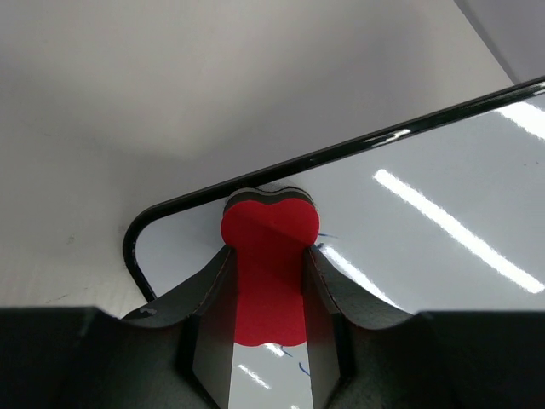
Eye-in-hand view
Along the camera's viewing axis, the surface at (482, 245) is 7 inches out.
In camera coordinates, the surface at (495, 143) has a depth of 6 inches.
From the camera's viewpoint, the closer of the surface at (121, 134) and the surface at (259, 24) is the surface at (121, 134).
Of the surface at (192, 334) and the surface at (42, 214), the camera is closer to the surface at (192, 334).
The distance of the surface at (495, 143) from the surface at (192, 334) is about 6 inches.
Measured in 3D, the distance from the surface at (259, 24) to the surface at (78, 279) is 6 inches.
